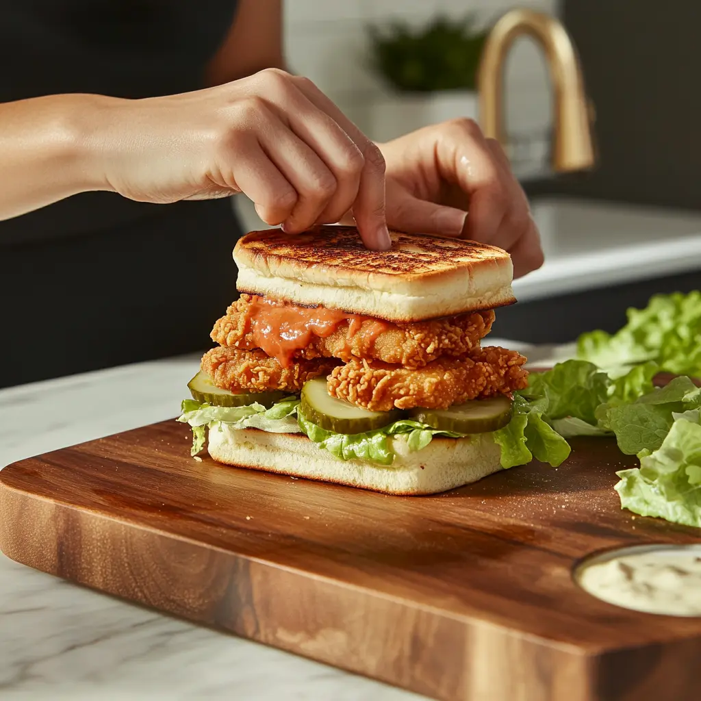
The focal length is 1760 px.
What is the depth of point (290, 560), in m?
0.68
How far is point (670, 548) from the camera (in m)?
0.70
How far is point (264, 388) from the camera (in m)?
0.80
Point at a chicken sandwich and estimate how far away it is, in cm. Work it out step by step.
Location: (359, 363)
Edge pixels: (194, 377), (519, 354)
Apparent size = sqrt((519 - 194)**2 + (377 - 354)**2) = 326 px
Actual size ~ 14.4 cm
Distance = focal length * actual size / apparent size = 1760 * 14.4 / 326 = 77.7 cm
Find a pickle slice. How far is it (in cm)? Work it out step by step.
Location: (340, 411)
Edge pixels: (300, 399), (387, 425)
Apparent size = sqrt((387 - 300)**2 + (425 - 399)**2) = 91 px
Actual size ~ 3.9 cm
Distance = focal length * actual size / apparent size = 1760 * 3.9 / 91 = 75.4 cm
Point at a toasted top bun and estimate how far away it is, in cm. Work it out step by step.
Location: (374, 272)
Edge pixels: (235, 261), (508, 283)
Apparent size = sqrt((508 - 235)**2 + (283 - 261)**2) = 274 px
Actual size ~ 12.2 cm
Distance = focal length * actual size / apparent size = 1760 * 12.2 / 274 = 78.4 cm
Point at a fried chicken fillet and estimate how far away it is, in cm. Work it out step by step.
Location: (368, 337)
Edge pixels: (212, 332), (484, 337)
Apparent size = sqrt((484 - 212)**2 + (337 - 332)**2) = 272 px
Actual size ~ 11.9 cm
Distance = focal length * actual size / apparent size = 1760 * 11.9 / 272 = 77.0 cm
